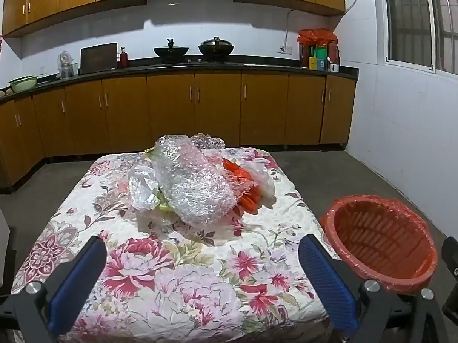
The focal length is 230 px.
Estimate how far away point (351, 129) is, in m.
1.95
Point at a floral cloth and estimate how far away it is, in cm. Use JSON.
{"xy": [179, 291], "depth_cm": 28.8}
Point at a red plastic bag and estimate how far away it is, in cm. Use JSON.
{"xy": [319, 37], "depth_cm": 184.7}
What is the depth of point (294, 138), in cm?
199.3
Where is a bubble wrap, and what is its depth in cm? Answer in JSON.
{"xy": [193, 187], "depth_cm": 39.5}
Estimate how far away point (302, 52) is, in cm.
204.3
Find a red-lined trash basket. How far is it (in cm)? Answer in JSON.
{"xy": [386, 243], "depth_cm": 43.7}
